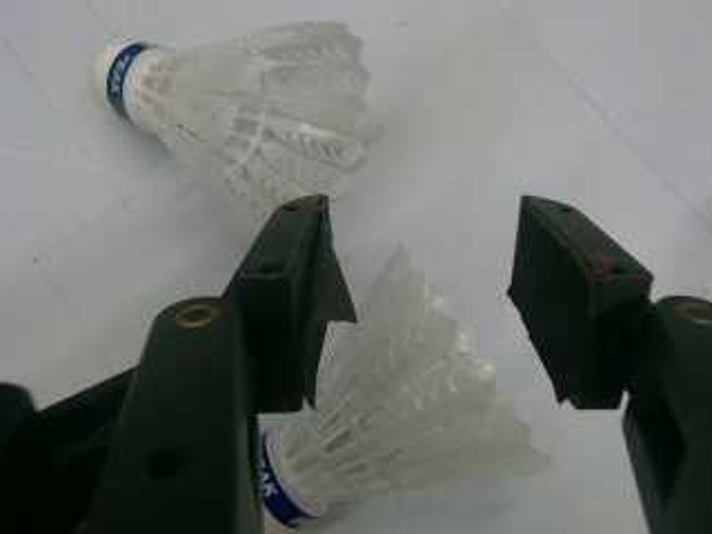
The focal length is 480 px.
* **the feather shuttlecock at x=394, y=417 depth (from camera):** 10.3 centimetres
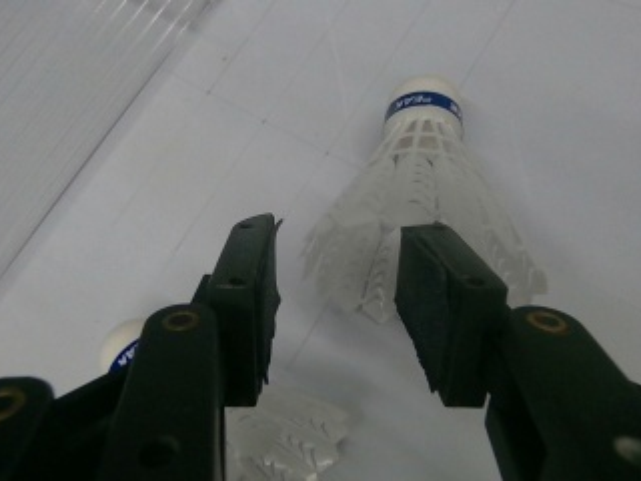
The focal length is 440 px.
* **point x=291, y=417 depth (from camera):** 14.4 centimetres
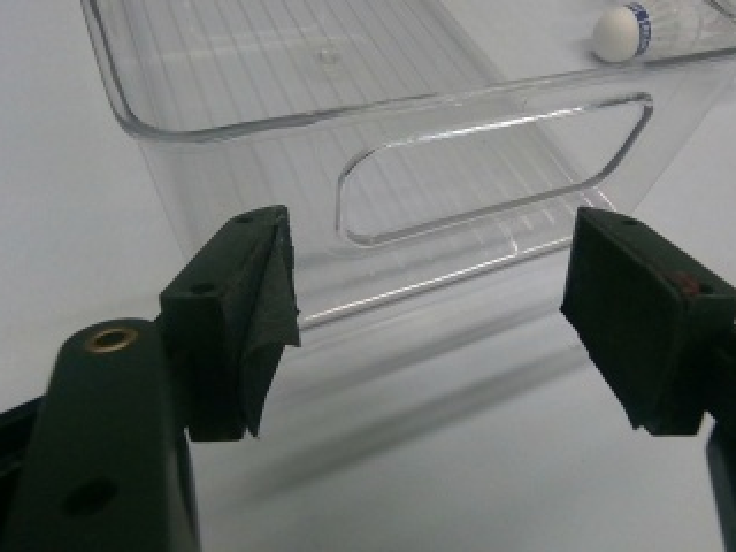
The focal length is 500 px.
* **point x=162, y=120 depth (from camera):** 19.3 centimetres
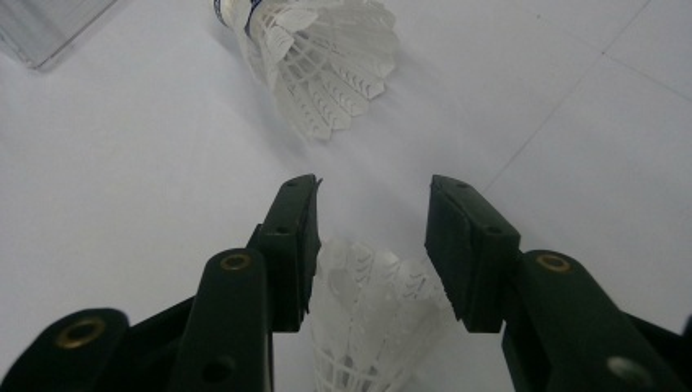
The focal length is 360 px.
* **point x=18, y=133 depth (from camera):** 20.4 centimetres
